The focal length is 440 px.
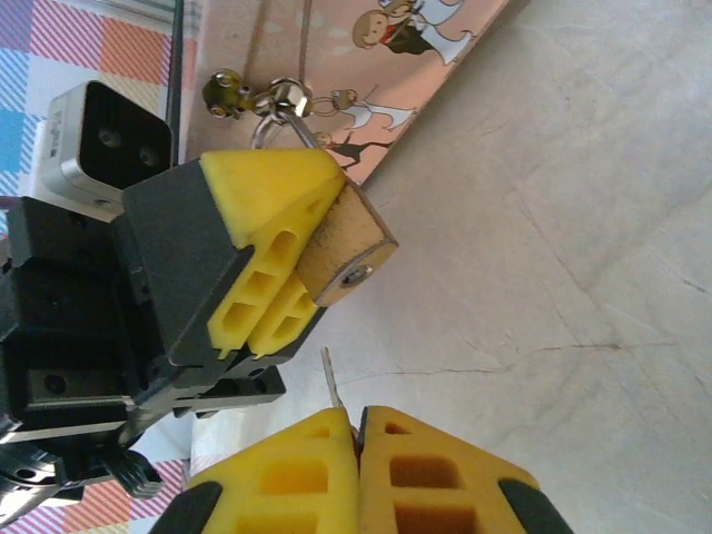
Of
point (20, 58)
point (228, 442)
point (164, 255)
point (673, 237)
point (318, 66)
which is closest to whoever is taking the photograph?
point (673, 237)

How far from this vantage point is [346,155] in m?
0.19

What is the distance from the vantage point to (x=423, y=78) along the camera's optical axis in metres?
0.16

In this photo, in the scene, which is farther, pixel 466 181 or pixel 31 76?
pixel 31 76

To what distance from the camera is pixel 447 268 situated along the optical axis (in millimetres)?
170

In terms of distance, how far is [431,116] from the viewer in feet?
0.61

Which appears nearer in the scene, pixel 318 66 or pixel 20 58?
pixel 318 66

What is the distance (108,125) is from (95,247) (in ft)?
0.19

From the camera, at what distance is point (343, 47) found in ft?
0.46

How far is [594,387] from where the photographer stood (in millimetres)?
115

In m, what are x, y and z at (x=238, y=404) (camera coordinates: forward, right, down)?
(0.162, -0.042, 0.051)

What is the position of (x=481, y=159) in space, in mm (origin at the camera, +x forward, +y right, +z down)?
(157, 47, -39)

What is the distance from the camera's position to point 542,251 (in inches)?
5.21

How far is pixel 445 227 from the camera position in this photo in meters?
0.17

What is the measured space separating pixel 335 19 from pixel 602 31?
7.6 cm

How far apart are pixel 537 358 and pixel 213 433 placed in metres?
0.49

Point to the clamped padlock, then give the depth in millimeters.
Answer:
[350, 250], 122 millimeters

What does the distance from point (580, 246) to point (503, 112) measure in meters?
0.06
